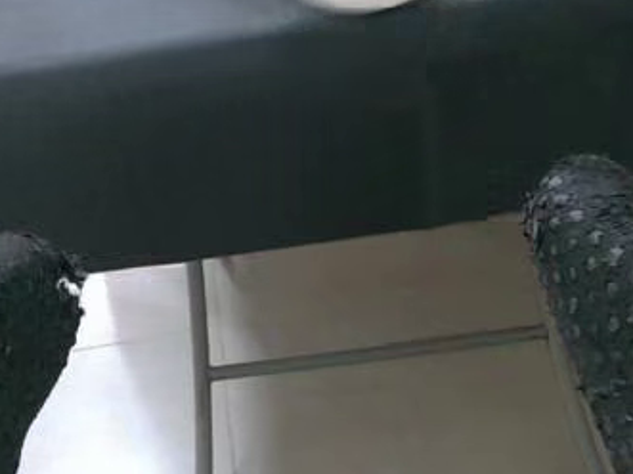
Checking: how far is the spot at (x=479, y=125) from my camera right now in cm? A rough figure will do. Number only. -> 28
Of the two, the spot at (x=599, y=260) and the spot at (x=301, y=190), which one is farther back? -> spot at (x=301, y=190)
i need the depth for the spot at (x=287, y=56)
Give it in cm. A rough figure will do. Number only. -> 27
